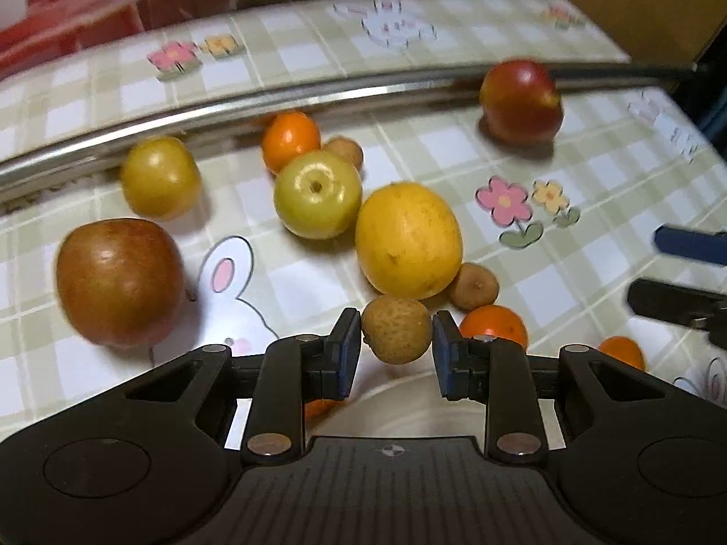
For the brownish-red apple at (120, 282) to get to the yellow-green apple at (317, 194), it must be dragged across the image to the right.
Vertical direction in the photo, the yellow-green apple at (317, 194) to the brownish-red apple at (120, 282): down.
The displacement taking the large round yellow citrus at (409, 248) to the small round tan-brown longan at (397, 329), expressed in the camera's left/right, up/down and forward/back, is 0.006 metres left, 0.025 metres down and 0.048 metres back.
